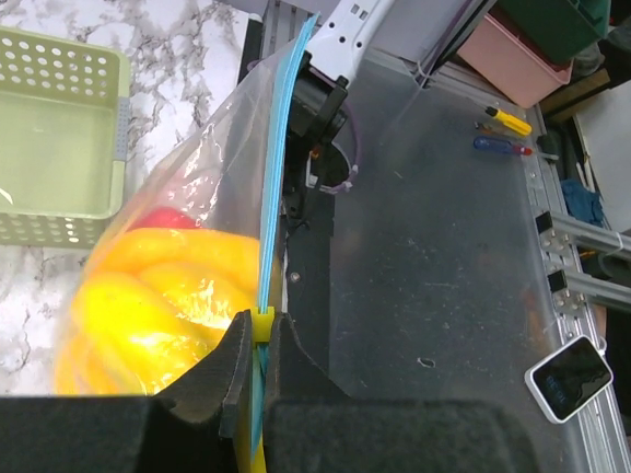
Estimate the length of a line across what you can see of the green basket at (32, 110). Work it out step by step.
Actual size ≈ 21.5 cm
Edge pixels: (20, 244), (31, 34)
Size in pixels = √((31 - 20)² + (244 - 34)²) = 210 px
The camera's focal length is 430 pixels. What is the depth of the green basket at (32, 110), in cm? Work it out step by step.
Distance from the camera = focal length · actual size / size in pixels = 430 · 21.5 / 210 = 44.0 cm
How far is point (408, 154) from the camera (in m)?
0.686
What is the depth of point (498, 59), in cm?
81.6
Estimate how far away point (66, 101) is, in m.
0.503
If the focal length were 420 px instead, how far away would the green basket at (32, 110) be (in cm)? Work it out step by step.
Distance from the camera = focal length · actual size / size in pixels = 420 · 21.5 / 210 = 43.0 cm
